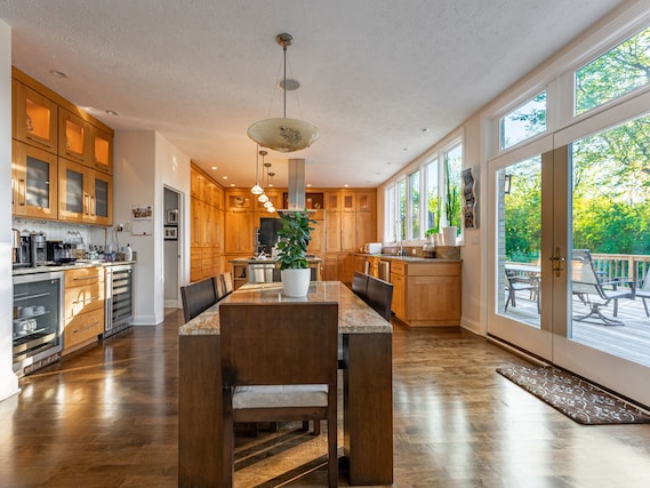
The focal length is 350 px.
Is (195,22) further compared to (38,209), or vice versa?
(38,209)

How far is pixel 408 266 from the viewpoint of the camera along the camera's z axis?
4677mm

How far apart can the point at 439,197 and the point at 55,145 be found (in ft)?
16.5

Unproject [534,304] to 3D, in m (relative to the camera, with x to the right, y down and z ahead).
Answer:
(1.99, 0.58, 3.41)

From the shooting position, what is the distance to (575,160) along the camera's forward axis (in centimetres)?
289

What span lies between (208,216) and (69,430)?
5.97m

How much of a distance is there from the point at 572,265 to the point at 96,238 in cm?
533

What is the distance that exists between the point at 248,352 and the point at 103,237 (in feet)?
13.9

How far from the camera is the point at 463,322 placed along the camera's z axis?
4.69 metres

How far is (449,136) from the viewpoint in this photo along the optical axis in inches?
200

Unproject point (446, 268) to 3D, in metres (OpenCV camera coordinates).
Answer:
(1.61, 0.32, 4.73)

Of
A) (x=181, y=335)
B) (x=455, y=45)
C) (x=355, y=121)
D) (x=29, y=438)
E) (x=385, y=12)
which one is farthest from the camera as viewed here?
(x=355, y=121)

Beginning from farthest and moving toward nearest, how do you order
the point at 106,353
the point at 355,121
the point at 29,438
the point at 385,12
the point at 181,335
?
the point at 355,121 > the point at 106,353 > the point at 385,12 > the point at 29,438 > the point at 181,335

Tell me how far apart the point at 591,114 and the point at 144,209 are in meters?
4.83

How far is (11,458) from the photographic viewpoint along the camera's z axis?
5.50 ft

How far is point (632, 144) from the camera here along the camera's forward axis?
7.99ft

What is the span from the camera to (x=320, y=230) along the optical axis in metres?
9.38

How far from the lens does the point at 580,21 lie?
258 cm

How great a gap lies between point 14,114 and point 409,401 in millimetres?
3994

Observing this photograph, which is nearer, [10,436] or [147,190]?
[10,436]

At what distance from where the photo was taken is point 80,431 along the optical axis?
195 centimetres

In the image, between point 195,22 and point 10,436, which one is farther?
point 195,22

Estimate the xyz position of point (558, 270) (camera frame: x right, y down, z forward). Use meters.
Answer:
(1.99, 0.23, 3.07)
